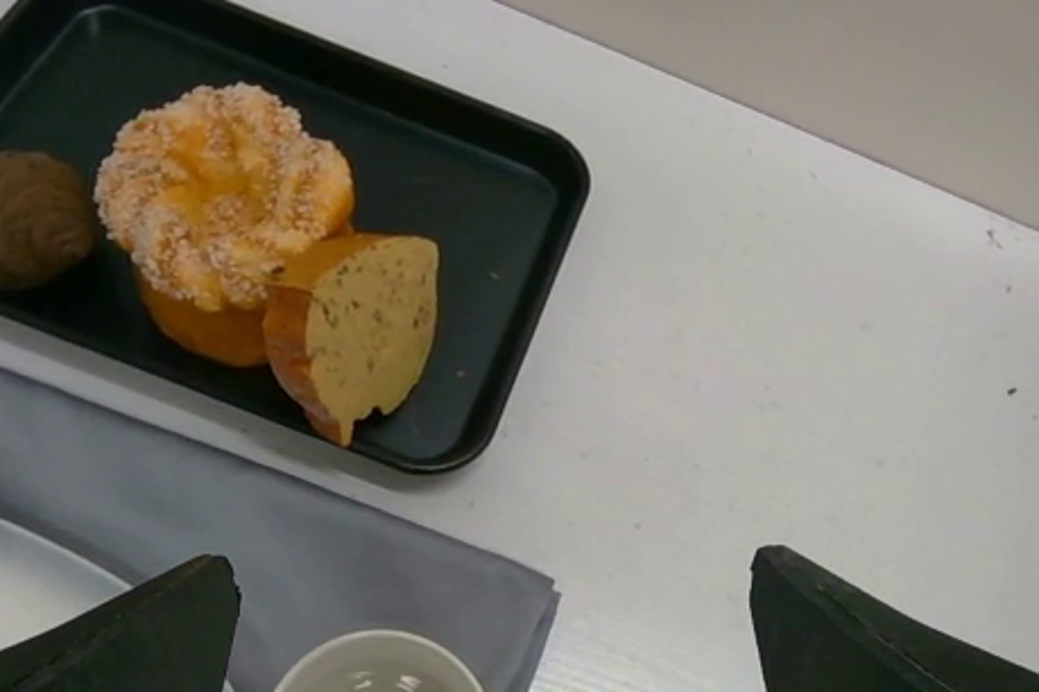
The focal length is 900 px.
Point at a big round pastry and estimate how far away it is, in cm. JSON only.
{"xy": [213, 186], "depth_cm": 42.5}
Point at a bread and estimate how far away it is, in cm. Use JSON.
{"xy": [349, 324], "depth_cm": 40.0}
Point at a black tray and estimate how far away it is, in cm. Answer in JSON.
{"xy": [102, 41], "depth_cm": 53.3}
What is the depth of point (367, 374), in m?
0.422
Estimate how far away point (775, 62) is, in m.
0.572
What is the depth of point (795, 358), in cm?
53.1
